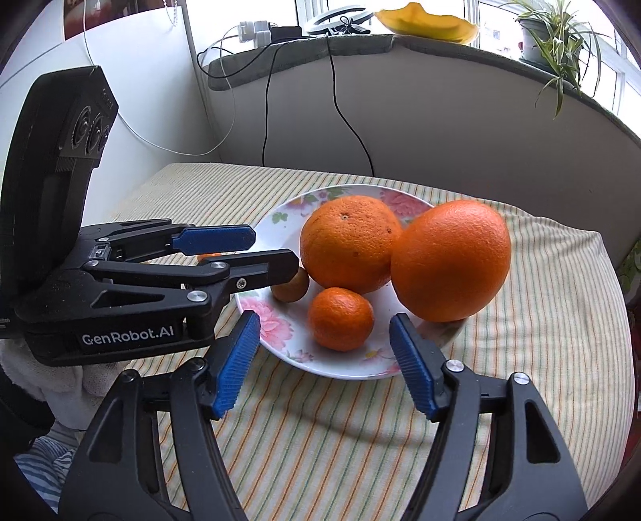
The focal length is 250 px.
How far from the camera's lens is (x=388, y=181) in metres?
0.294

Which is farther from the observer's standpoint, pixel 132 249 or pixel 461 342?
pixel 461 342

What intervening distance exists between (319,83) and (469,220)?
15.98 inches

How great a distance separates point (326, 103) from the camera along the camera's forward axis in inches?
15.81

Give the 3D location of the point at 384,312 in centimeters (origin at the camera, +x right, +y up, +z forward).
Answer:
(4.5, -4.2, 16.9)

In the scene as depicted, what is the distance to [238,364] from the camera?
80 mm

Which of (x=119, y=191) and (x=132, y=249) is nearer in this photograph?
(x=132, y=249)

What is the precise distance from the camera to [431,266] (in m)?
0.110

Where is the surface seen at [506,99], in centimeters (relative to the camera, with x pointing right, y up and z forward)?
(30.4, 25.3, 25.7)

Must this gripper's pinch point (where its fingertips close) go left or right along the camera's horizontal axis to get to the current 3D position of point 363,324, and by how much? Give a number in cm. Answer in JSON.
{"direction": "right", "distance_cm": 2.1}

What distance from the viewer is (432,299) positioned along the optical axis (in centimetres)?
11.2

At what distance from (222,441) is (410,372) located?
5.06 inches

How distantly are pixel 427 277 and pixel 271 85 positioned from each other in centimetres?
47.7

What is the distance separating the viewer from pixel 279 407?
0.131m

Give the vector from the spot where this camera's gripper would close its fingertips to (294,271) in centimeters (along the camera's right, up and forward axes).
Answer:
(-1.6, 2.7, 0.6)

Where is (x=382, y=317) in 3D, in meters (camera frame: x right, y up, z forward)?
(0.042, -0.045, 0.165)

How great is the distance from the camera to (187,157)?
51.0 cm

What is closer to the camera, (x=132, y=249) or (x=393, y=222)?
(x=132, y=249)

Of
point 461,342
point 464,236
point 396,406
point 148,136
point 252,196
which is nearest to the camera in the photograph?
point 464,236

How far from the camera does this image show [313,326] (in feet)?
0.437

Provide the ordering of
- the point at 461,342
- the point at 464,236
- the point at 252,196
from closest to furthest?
1. the point at 464,236
2. the point at 461,342
3. the point at 252,196

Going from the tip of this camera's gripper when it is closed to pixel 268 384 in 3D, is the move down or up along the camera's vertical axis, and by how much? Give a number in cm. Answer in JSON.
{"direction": "down", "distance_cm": 5.0}

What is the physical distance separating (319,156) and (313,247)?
0.396m

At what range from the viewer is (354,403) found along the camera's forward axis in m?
0.129

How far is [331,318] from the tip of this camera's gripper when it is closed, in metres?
0.005

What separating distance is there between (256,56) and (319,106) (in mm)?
169

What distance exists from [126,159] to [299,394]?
52.7cm
